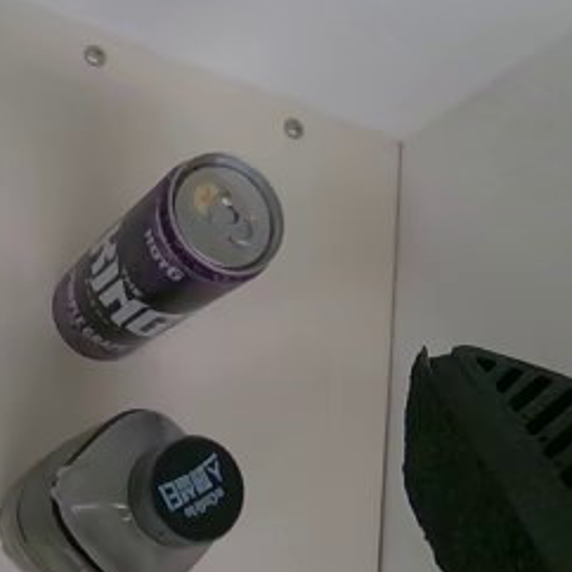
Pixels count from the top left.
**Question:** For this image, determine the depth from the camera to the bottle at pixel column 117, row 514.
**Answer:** about 13.8 inches

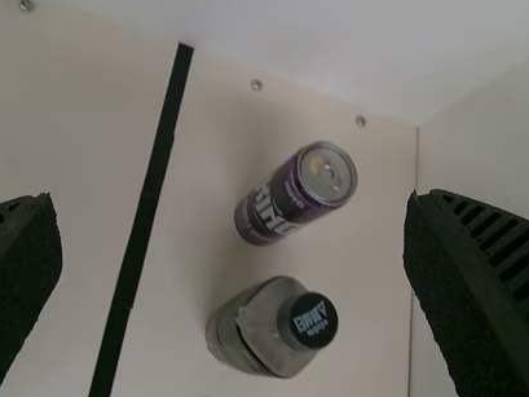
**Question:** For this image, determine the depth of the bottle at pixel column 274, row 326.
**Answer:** about 14.2 inches

